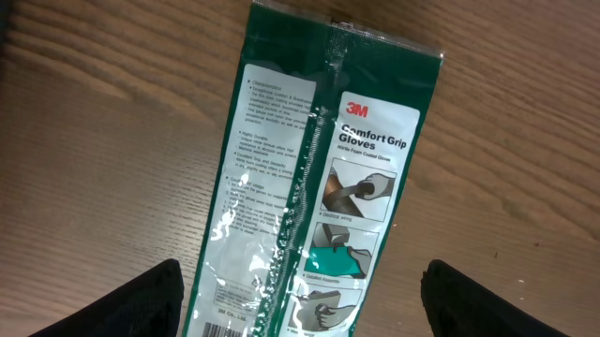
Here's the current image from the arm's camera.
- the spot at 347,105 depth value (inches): 8.4
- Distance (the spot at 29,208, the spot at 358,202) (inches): 9.4
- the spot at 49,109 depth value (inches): 8.2
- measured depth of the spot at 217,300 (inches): 9.1
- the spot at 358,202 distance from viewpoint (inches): 8.8
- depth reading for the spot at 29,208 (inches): 8.6
